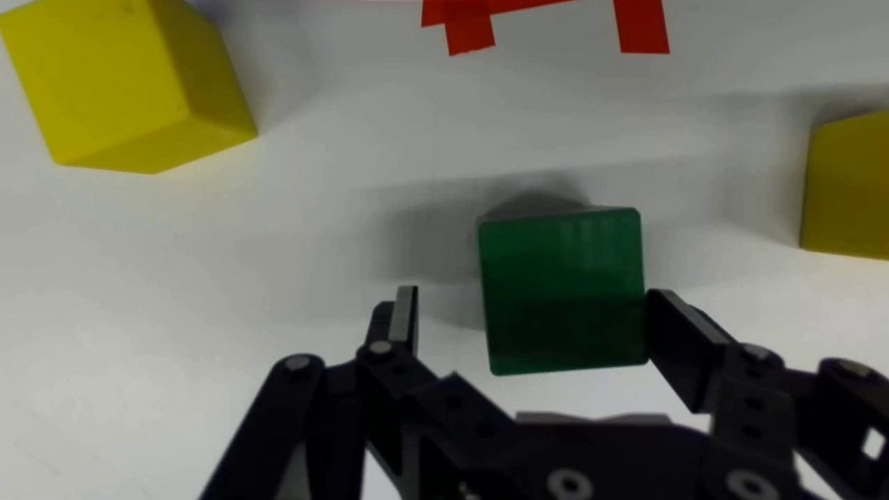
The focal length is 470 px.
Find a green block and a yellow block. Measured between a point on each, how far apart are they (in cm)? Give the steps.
Green block: pixel (563, 283), depth: about 14.8 cm
Yellow block: pixel (121, 61), depth: about 14.9 cm
Difference in the image plane: about 15.5 cm
Depth difference = 14.9 - 14.8 = 0.1 cm
Distance = sqrt(difference in the image plane^2 + depth difference^2) = sqrt(15.5^2 + 0.1^2) = 15.5 cm
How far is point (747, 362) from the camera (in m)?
0.116
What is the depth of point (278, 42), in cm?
19.5
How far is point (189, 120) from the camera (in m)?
0.152
